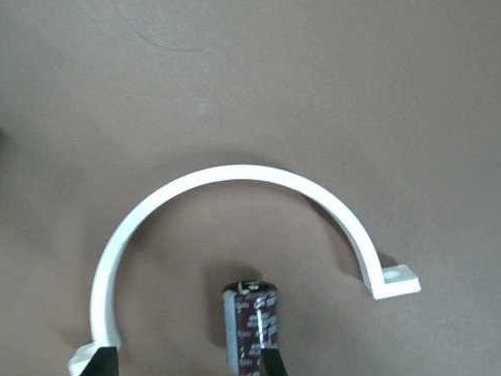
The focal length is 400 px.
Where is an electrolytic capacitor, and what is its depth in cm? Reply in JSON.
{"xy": [248, 300], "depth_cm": 21.2}
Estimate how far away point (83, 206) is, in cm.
22.8
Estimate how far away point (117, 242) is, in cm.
20.8
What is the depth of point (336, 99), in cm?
21.9
